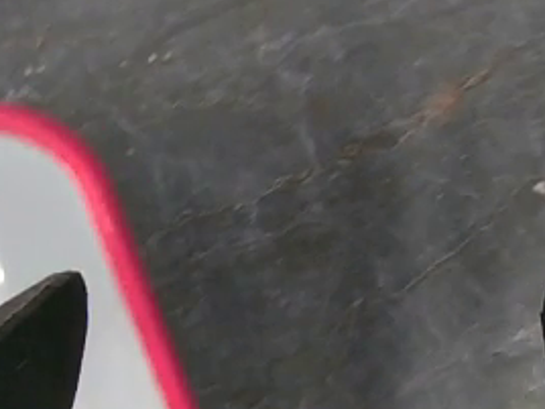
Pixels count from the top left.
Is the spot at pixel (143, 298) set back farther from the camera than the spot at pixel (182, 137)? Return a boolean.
false
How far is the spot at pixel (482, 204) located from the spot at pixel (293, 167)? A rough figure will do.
8cm
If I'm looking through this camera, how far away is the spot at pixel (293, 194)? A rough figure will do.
35cm
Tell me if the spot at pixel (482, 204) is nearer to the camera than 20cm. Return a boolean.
false
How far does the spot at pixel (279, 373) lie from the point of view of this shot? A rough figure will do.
34cm
